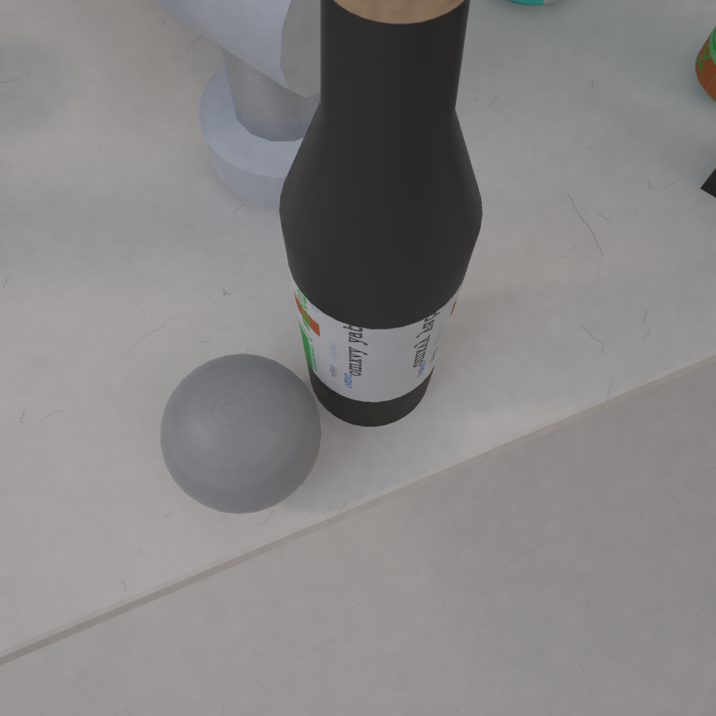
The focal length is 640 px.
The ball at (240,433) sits nine inches from the camera.
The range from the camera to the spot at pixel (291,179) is seven inches.
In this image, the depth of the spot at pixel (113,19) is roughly sixteen inches.
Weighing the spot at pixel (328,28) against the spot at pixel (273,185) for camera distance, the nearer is the spot at pixel (328,28).
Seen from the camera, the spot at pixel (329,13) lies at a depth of five inches.
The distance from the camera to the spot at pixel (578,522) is forty-one inches.
